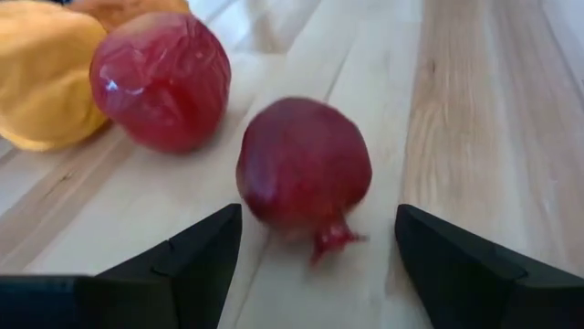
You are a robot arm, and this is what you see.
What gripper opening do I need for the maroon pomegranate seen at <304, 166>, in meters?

about 0.044 m

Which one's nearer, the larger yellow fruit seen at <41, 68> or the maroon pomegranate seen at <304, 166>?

the maroon pomegranate

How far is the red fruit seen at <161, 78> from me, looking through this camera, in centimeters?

about 12.1 cm

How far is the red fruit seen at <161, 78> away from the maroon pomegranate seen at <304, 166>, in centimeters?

about 7.6 cm

